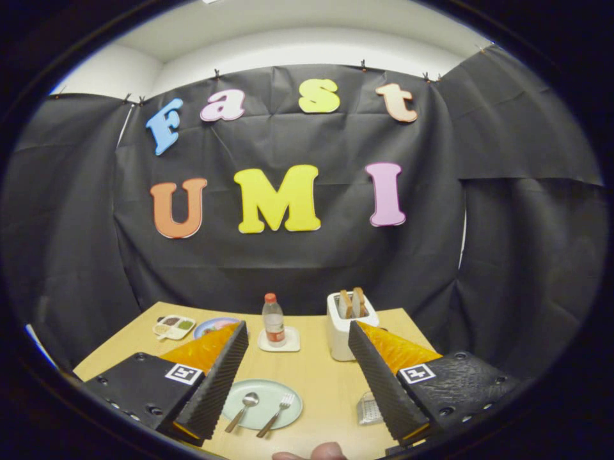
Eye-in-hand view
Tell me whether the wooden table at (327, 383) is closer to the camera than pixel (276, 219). Yep.
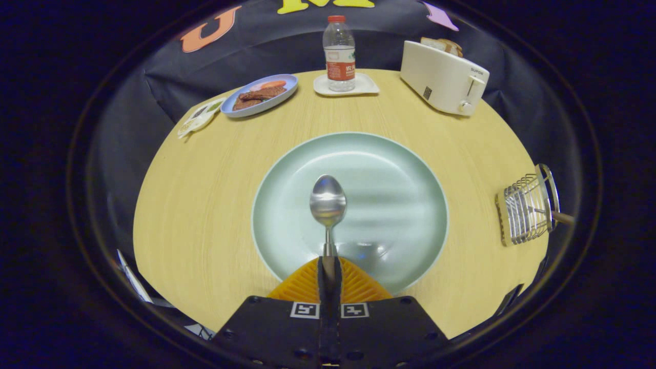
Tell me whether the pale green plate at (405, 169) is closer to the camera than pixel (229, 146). Yep.
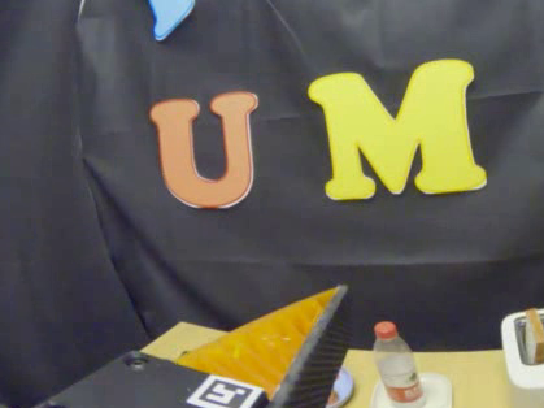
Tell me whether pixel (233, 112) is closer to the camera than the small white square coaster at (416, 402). Nope.
